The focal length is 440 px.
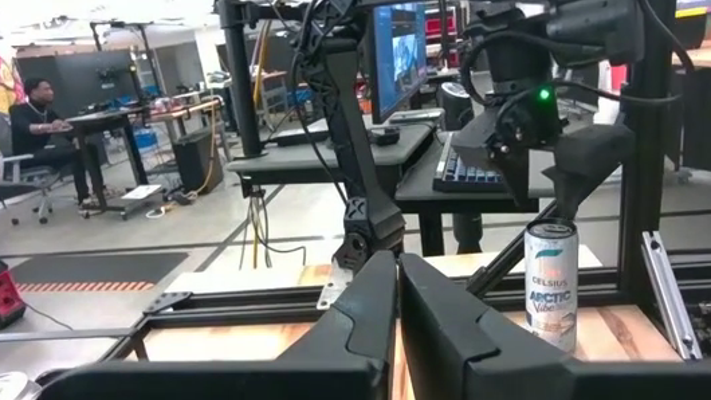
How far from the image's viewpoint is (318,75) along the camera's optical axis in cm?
55.0

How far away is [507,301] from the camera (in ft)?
2.010

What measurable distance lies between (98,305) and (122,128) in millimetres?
2144

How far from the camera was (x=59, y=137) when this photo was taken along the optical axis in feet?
13.372

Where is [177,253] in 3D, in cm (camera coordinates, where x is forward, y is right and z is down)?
(308.2, -126.1, 37.5)

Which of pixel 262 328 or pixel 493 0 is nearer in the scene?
pixel 493 0

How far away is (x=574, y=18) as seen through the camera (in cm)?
36.1

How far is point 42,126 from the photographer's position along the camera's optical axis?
3.821 m

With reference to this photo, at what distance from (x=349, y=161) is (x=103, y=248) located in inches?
132.29

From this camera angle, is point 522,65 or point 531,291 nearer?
point 522,65

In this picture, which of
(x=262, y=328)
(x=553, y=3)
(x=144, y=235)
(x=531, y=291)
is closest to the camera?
(x=553, y=3)

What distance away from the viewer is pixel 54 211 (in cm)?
444.3

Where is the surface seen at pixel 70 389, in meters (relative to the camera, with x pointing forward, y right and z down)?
(0.035, -0.023, 0.015)

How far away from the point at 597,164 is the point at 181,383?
43.3 centimetres

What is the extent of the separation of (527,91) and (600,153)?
8.6cm

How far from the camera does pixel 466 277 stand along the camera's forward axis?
0.688m

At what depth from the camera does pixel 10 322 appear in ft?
7.998

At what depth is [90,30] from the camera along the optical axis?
4.498 m

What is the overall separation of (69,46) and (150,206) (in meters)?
1.967

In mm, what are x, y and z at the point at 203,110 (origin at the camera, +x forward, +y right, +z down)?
(4710, -1657, -972)

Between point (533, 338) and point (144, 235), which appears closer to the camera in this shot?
point (533, 338)

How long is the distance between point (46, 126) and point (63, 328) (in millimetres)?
2323

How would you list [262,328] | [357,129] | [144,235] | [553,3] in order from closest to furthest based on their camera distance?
[553,3] < [357,129] < [262,328] < [144,235]
